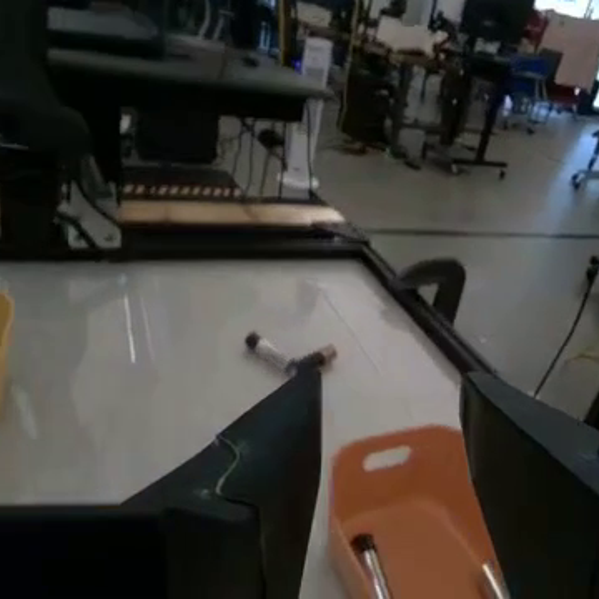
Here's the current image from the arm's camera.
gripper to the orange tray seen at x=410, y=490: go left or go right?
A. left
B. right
B.
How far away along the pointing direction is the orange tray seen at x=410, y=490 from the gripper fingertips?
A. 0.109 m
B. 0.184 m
B.
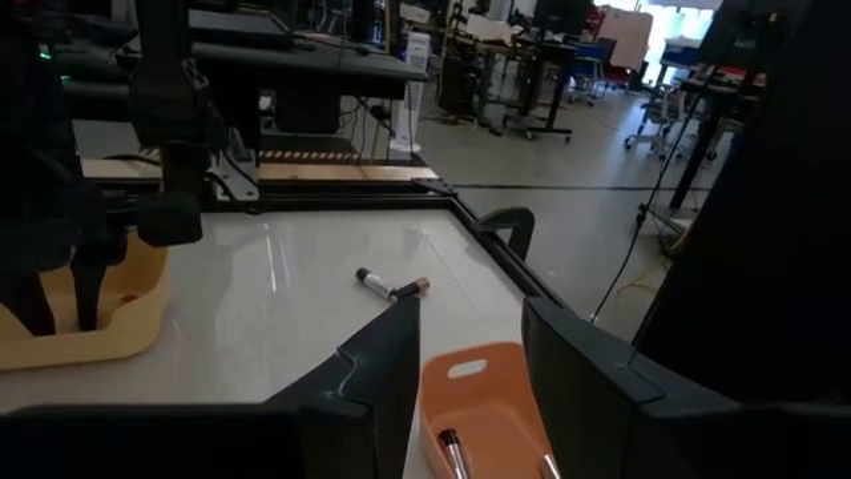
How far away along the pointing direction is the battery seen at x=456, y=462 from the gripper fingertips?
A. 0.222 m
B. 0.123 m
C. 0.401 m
B.
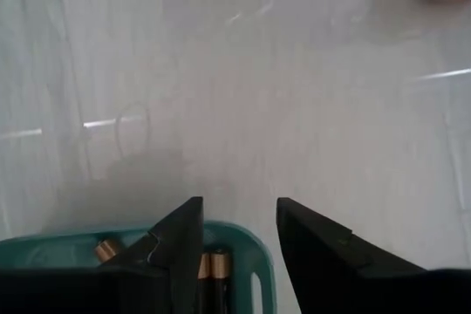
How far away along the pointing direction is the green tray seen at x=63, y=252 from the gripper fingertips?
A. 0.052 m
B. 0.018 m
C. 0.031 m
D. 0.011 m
A.
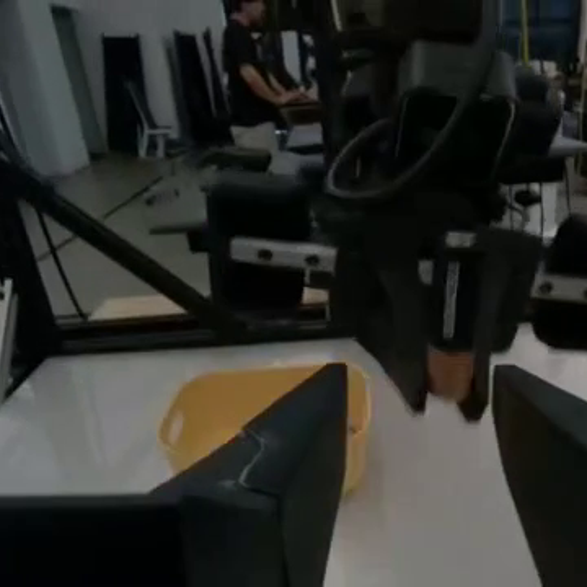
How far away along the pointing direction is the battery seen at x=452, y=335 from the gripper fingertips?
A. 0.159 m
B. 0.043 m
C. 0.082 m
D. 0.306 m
B.
